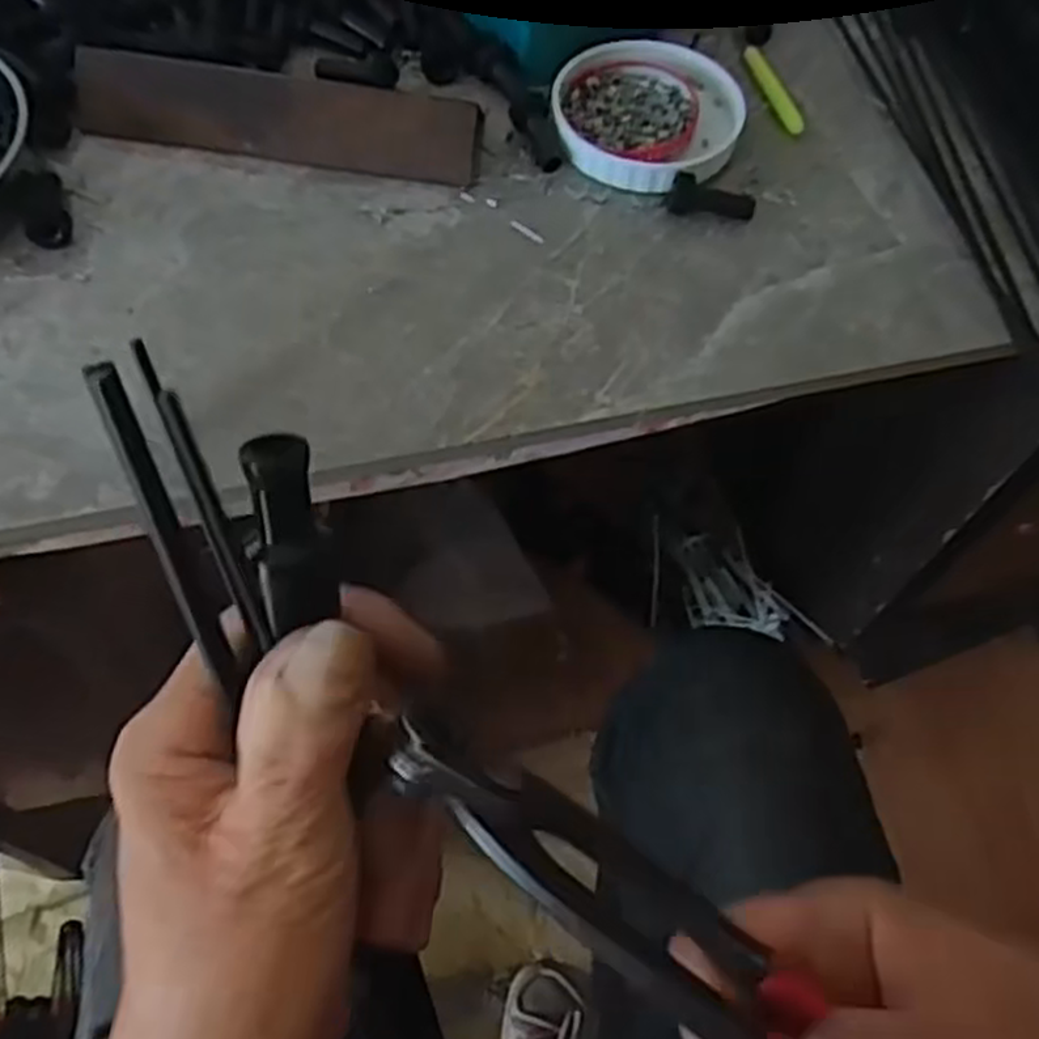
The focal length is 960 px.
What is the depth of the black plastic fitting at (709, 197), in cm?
43.2
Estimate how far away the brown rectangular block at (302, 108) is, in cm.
43.6
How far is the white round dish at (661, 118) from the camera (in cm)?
46.4
